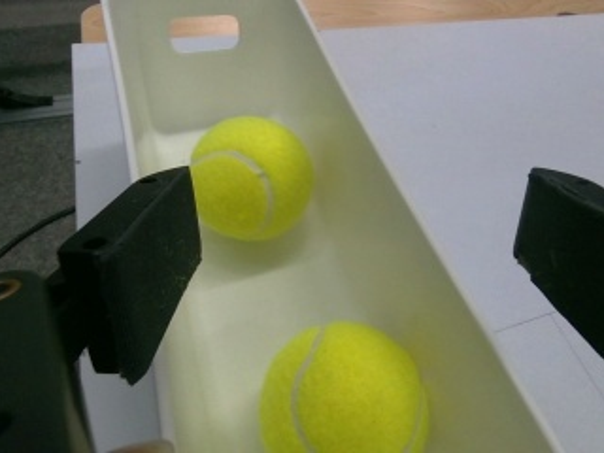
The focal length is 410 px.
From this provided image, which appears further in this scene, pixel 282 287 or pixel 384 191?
pixel 282 287

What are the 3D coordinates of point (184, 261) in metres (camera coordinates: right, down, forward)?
(-0.027, 0.008, 0.097)

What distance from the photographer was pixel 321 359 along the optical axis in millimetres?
150

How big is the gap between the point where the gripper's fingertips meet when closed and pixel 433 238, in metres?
0.05

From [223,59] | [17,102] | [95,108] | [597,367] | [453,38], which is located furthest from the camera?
[17,102]

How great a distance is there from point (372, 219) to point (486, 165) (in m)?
0.17

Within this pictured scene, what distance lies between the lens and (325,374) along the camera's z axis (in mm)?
146

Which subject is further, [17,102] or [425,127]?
[17,102]

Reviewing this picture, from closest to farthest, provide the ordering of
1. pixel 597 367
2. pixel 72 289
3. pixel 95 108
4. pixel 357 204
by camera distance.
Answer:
pixel 72 289
pixel 357 204
pixel 597 367
pixel 95 108

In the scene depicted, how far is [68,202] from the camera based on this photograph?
1.07 metres

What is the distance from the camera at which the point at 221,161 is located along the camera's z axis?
0.20 meters

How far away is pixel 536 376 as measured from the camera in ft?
0.70

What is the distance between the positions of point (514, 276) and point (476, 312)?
0.14 metres

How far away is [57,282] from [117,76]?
5.08 inches

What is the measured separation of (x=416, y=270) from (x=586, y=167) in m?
0.25

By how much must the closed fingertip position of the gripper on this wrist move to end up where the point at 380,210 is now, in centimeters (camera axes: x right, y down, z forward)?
(2.1, -0.2, 6.6)

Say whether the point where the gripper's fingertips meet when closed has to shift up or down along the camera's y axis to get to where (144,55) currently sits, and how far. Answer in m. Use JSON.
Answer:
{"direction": "up", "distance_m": 0.097}

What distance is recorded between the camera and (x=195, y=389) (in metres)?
0.19

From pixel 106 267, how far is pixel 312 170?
0.16 m

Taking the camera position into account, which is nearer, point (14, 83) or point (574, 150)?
point (574, 150)

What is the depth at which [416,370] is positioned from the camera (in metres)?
0.16

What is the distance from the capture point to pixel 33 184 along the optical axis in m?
1.09

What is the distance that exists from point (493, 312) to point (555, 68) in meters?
0.29

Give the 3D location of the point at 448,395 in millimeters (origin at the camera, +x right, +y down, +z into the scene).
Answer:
(55, 63, 148)

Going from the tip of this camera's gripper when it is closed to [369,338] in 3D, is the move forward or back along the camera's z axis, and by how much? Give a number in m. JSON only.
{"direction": "forward", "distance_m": 0.050}

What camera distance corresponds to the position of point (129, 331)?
0.07 meters

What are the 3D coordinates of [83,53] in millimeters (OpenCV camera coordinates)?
(-169, -135, 332)
